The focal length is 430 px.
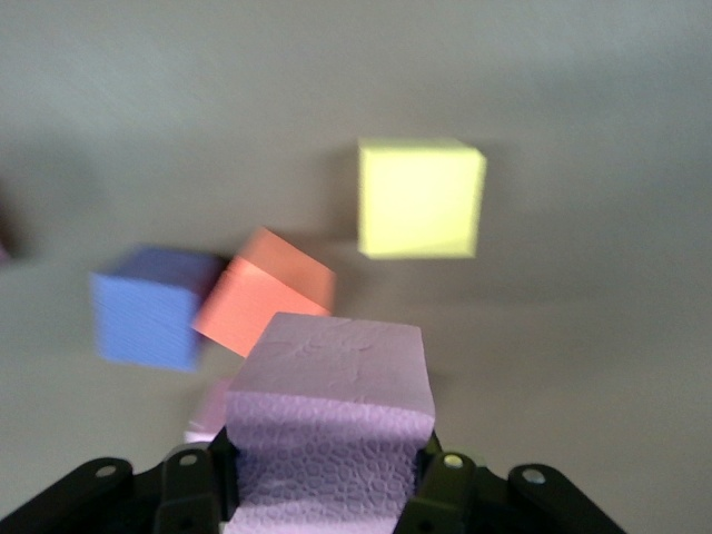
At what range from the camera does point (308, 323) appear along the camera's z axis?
15.9 cm

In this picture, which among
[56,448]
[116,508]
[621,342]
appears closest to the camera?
[116,508]

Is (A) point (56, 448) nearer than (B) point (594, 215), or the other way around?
(B) point (594, 215)

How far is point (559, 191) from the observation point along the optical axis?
0.299 m

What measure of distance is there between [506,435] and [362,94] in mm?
311

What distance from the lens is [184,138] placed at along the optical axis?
0.921 ft

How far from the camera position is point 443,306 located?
333 millimetres

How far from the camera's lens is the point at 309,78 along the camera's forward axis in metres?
0.268

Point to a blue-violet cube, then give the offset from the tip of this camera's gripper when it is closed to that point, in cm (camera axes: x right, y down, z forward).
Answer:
[146,306], offset (-12.0, -4.1, 9.7)

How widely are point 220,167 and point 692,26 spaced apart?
307mm

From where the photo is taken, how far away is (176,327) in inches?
10.55

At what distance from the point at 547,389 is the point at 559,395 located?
0.013 meters

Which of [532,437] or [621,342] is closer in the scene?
[621,342]

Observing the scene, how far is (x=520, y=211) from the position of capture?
305 mm

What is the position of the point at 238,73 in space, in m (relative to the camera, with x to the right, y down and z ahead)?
(-0.075, -0.123, 0.266)

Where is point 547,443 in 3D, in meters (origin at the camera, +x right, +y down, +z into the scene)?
(0.171, 0.156, 0.389)

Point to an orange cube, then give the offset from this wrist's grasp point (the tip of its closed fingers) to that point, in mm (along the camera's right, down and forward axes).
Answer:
(266, 296), offset (-46, -47, 95)

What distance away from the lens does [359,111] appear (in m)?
0.277

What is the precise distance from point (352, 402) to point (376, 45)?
8.93 inches

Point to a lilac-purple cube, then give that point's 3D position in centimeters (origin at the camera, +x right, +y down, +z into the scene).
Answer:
[334, 379], at (-0.7, 3.1, 12.5)
